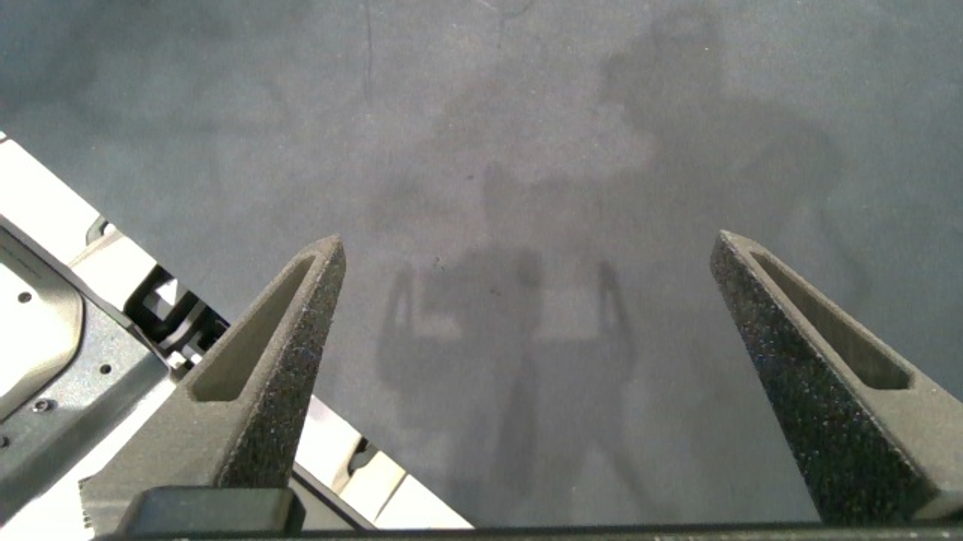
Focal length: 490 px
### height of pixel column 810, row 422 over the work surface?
~15.8 centimetres

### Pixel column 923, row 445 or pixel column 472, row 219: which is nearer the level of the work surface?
pixel column 472, row 219

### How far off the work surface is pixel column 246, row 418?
~17.5 centimetres

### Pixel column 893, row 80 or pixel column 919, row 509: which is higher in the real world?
pixel column 919, row 509

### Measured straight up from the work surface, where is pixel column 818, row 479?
~16.0 centimetres

